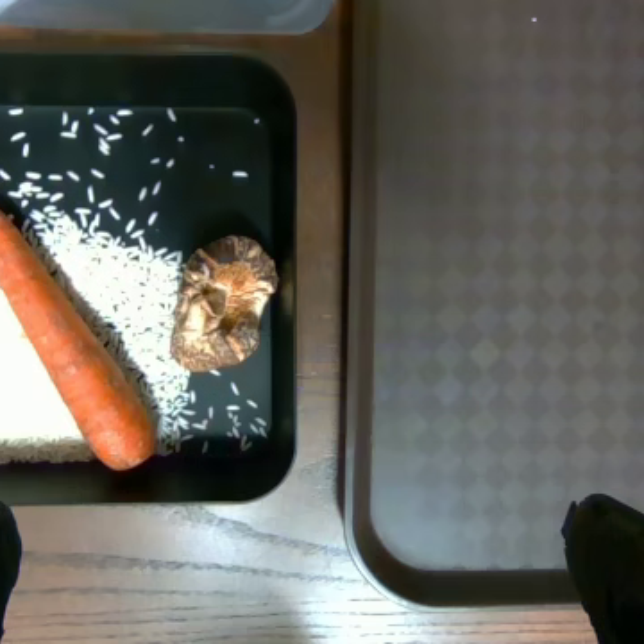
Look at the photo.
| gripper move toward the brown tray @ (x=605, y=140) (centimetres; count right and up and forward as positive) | (+15.4, +2.8, +22.5) |
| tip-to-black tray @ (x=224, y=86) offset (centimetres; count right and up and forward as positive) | (-3.2, +5.2, +21.4) |
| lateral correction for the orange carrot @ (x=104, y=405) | left |
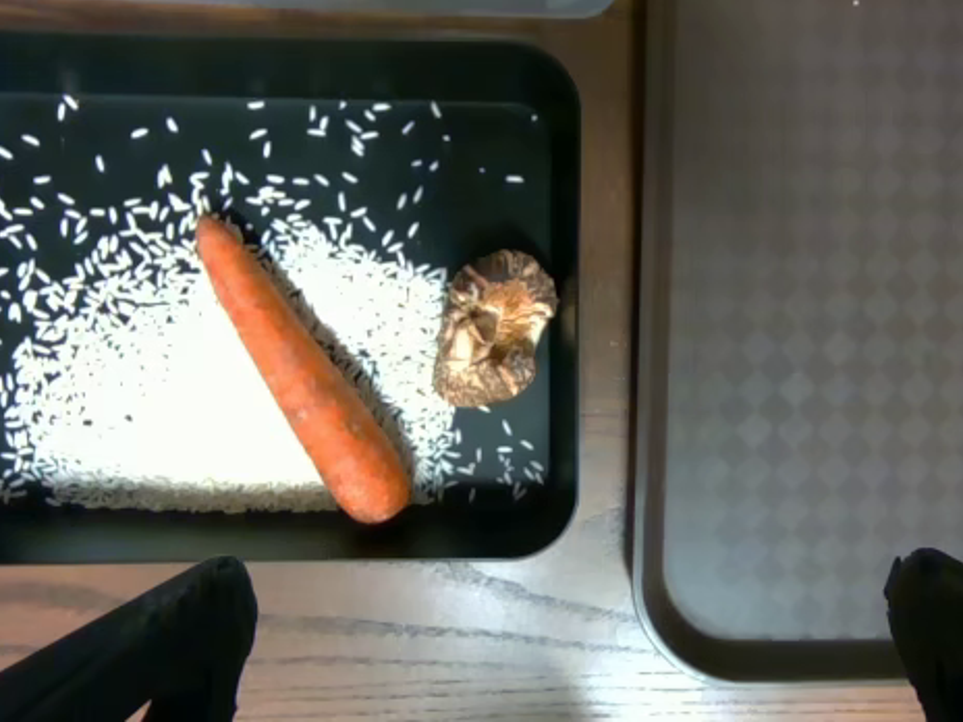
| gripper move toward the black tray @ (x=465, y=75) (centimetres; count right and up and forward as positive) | (-4.2, +5.3, +21.3) |
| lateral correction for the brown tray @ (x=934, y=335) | right |
